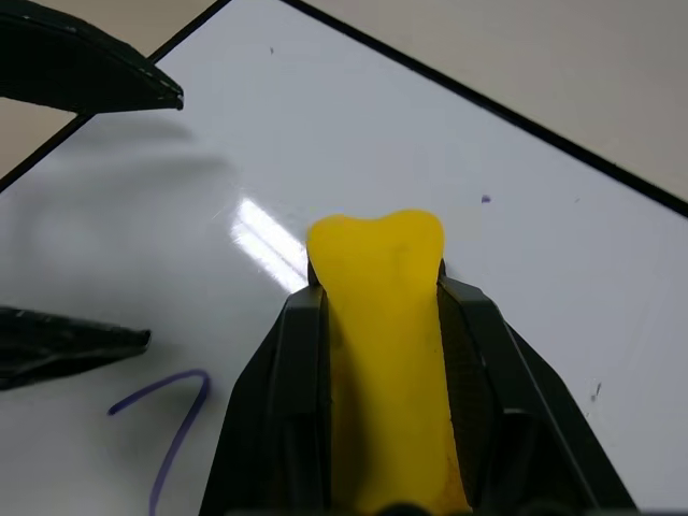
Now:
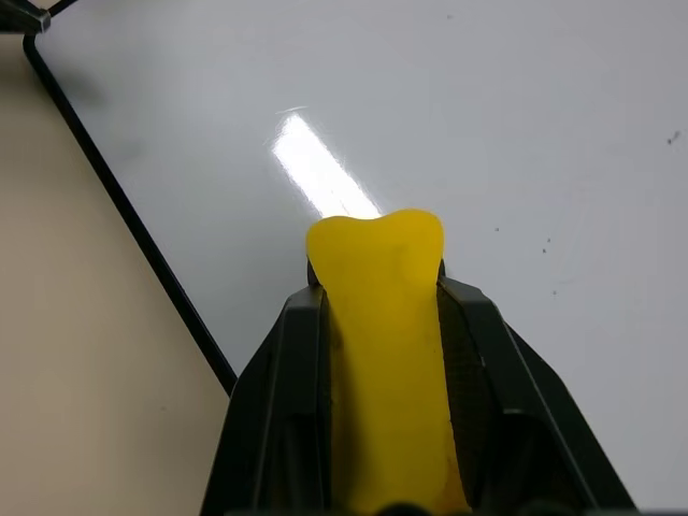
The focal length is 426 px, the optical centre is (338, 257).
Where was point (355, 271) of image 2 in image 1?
moved
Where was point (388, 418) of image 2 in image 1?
moved
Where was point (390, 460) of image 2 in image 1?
moved
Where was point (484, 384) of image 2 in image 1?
on the gripper
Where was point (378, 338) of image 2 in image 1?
moved
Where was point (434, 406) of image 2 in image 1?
moved
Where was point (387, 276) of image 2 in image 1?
moved
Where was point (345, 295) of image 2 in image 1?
moved
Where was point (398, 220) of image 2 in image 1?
moved
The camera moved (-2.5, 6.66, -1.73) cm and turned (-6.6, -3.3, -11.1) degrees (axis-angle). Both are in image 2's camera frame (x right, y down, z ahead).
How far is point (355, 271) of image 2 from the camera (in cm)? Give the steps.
Match in image 1: it moved, so can't triangulate
Estimated depth ≈ 9.8 cm
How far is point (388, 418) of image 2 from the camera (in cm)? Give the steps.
Match in image 1: it moved, so can't triangulate
Estimated depth ≈ 8.5 cm
